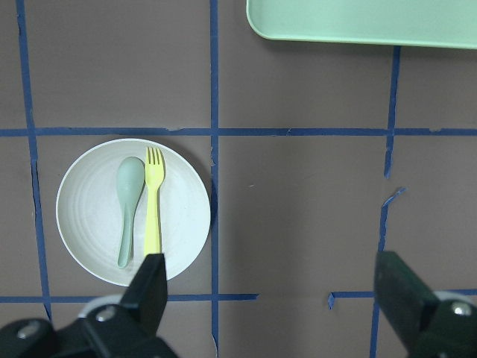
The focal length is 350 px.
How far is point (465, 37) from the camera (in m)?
0.45
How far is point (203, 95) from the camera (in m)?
0.45
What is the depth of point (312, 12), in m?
0.44
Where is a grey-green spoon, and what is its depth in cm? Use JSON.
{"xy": [130, 178], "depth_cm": 44.9}
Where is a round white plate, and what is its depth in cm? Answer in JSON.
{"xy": [88, 210], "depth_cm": 46.7}
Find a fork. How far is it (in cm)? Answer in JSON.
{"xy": [154, 171], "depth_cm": 45.1}
